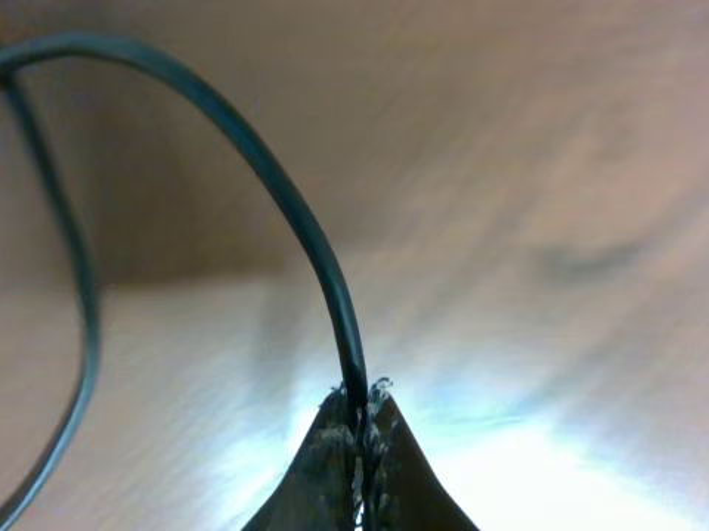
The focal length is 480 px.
**Let me know whether point 557,450 is farther from the camera than 10 cm. Answer yes or no.**
Yes.

**Tell me if point 603,160 is beyond 9 cm from the camera. Answer yes or no.**
Yes.

**Need the closer of point 575,84 and point 5,297 to the camera. Answer in a sentence.**
The nearer one is point 5,297.

**Judging from the image, how far is point 557,450 from point 603,160? In cm, please. Tell me briefly.**
Best guess: 11.8 cm.

